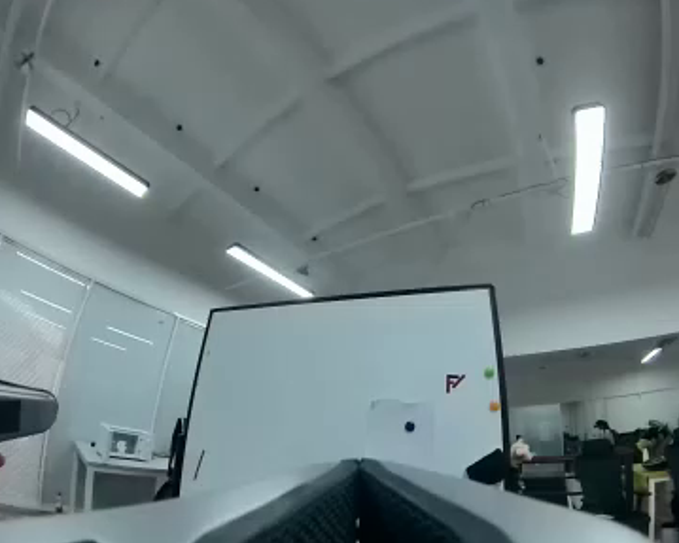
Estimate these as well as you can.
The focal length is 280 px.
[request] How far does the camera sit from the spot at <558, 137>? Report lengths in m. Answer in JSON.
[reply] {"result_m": 2.33}
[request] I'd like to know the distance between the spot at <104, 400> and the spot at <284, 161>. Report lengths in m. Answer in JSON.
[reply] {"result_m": 3.51}
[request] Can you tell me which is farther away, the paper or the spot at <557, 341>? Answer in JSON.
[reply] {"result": "spot at <557, 341>"}
